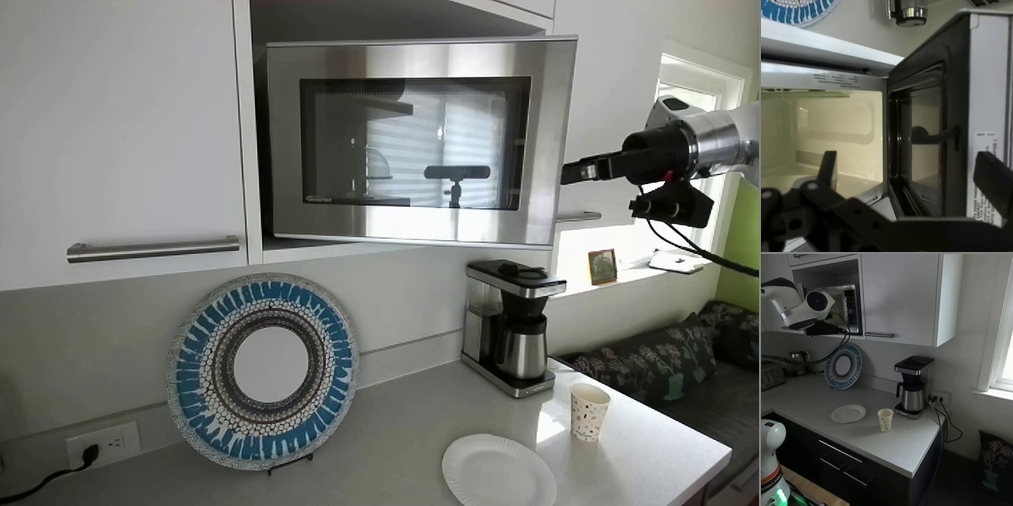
### Who's closer to the camera, the spot at pixel <882, 124> or the microwave door near <989, 87>? Answer in a sentence.
Depth-wise, of the spot at pixel <882, 124> and the microwave door near <989, 87>, the nearer is the microwave door near <989, 87>.

### If you measured from the camera, would the spot at pixel <983, 74> or the spot at pixel <1004, 237> be closer? Answer in a sentence.
In this photo, of the spot at pixel <983, 74> and the spot at pixel <1004, 237>, the one closer to the camera is the spot at pixel <1004, 237>.

### Seen from the camera, which is farther off, the spot at pixel <778, 61> or the spot at pixel <986, 54>? Answer in a sentence.
In terms of distance to the camera, between the spot at pixel <778, 61> and the spot at pixel <986, 54> the larger belongs to the spot at pixel <778, 61>.

### Is the camera more than 300 cm away from the spot at pixel <930, 16>? Return a boolean.
false

